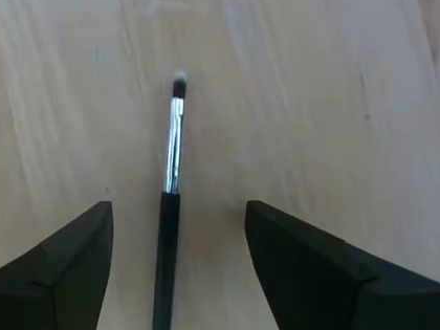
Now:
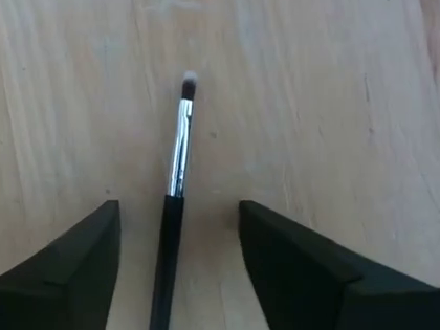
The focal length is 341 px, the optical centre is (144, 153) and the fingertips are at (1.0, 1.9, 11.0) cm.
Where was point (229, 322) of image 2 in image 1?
[229, 316]
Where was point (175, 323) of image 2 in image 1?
[181, 318]
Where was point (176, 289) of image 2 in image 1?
[176, 287]
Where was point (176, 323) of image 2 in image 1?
[182, 317]
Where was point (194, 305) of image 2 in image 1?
[197, 302]
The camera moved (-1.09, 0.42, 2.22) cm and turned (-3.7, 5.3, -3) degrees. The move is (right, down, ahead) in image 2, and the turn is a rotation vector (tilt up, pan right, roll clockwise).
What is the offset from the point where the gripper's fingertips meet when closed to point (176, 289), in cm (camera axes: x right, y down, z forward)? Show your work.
Match in image 1: (176, 287)
Lens distortion: small
With the camera's turn undone = (176, 287) rotated by (3.7, -5.3, 3) degrees = (138, 262)
Disparity in x = 138 - 176 = -38 px
Pixels from centre = 138 - 144 = -6 px
Depth = (focal length * move right - pixels from centre * move ahead) / disparity = (341 * (-1.09) - (-6) * 2.22) / (-38) = (-371.69 - (-13.32)) / (-38) = -358.37 / (-38) = 9.4 cm
Right of the camera = (x - centre x) * depth / focal length = (176 - 144) * 9.4 / 341 = 0.9 cm
Down from the camera = (y - centre y) * depth / focal length = (289 - 153) * 9.4 / 341 = 3.7 cm
From the fingertips = (right, down, depth) - fingertips = (0.9, 3.7, 9.4) - (1.0, 1.9, 11.0) = (-0.1, 1.8, -1.6) cm
Would the fingertips close on that exact spot? maybe
